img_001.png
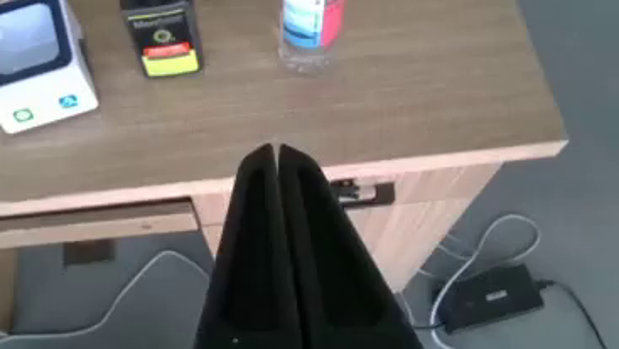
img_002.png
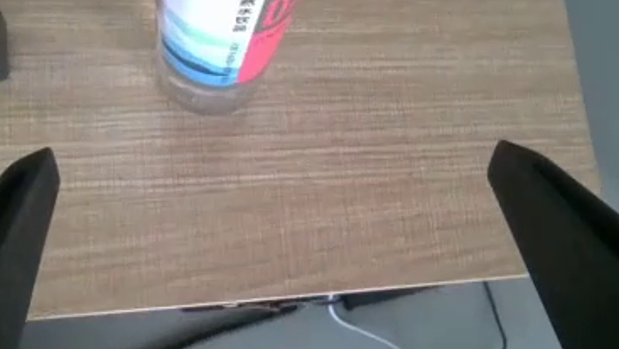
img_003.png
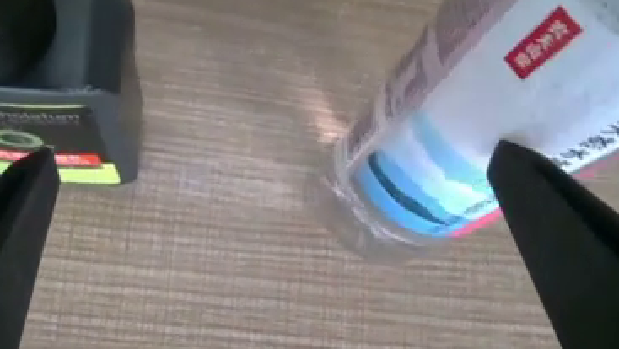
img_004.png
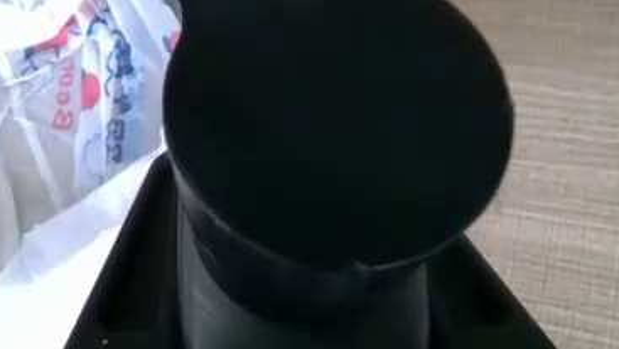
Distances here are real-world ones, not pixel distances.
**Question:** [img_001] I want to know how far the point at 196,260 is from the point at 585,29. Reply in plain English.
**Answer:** The distance from the point at 196,260 to the point at 585,29 is 1.24 m.

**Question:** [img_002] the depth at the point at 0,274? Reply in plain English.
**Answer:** The camera sees the point at 0,274 at a depth of 0.08 m.

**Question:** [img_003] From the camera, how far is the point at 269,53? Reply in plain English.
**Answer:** In camera coordinates, the point at 269,53 has a depth of 0.25 m.

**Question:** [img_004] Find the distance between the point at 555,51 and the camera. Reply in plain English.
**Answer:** The point at 555,51 lies at roughly 0.32 m from the camera.

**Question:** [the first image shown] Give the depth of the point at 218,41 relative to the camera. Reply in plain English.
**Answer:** The point at 218,41 appears at a camera distance of 0.58 m.

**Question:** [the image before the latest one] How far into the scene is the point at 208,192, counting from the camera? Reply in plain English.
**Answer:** The camera sees the point at 208,192 at a depth of 0.23 m.

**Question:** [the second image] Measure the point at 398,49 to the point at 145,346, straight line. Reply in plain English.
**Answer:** The distance from the point at 398,49 to the point at 145,346 is 0.84 m.

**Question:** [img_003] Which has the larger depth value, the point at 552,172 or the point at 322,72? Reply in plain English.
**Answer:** Between the point at 552,172 and the point at 322,72, the greater distance from the camera belongs to the point at 322,72.

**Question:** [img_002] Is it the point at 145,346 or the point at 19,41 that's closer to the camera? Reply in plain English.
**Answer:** Checking the point at 145,346 against the point at 19,41, the one with less depth is the point at 19,41.

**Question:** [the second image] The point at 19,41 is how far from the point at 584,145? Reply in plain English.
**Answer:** In the real scene, the point at 584,145 and the point at 19,41 are separated by 0.33 m, point to point.

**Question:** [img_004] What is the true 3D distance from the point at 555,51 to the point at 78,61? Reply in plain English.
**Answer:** Measured point to point, the point at 555,51 and the point at 78,61 are 0.31 m apart.

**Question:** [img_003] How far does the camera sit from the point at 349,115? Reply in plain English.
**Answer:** The point at 349,115 lies at roughly 0.26 m from the camera.

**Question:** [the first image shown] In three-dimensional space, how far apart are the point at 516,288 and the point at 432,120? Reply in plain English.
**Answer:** The distance separating the point at 516,288 and the point at 432,120 is roughly 0.88 m.

